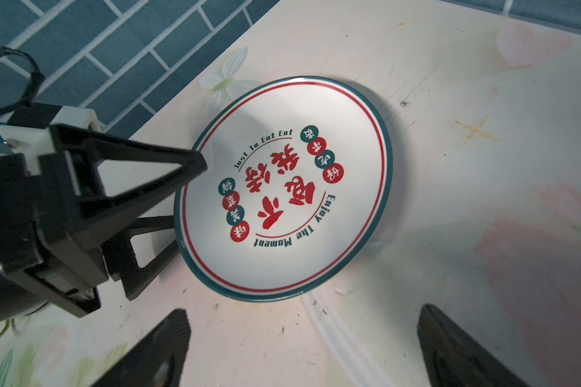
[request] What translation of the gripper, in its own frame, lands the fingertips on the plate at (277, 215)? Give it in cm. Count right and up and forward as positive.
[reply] (-1.7, -3.4, 11.5)
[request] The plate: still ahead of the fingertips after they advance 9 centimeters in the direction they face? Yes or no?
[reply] yes
